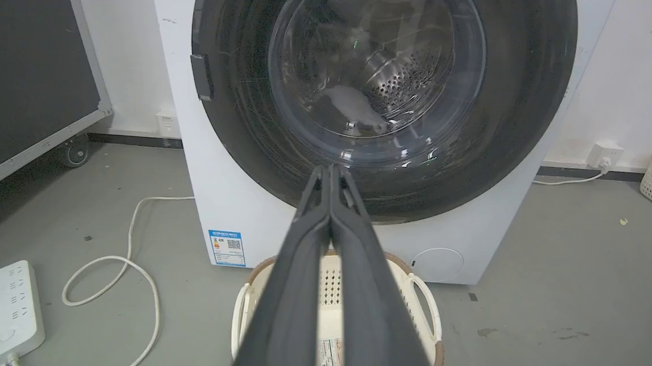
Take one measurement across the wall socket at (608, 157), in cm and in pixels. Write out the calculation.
Actual size ≈ 10.6 cm
Opposite edges: (592, 149), (617, 162)
Size in pixels = √((617 - 592)² + (162 - 149)²) = 28 px
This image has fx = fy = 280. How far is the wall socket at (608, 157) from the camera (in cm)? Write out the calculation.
Distance from the camera = focal length · actual size / size in pixels = 280 · 10.6 / 28 = 106.0 cm
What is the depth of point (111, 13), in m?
0.876
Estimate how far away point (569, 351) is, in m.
0.530
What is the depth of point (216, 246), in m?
0.597
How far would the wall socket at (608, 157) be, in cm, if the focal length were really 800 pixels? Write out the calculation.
Distance from the camera = focal length · actual size / size in pixels = 800 · 10.6 / 28 = 302.9 cm
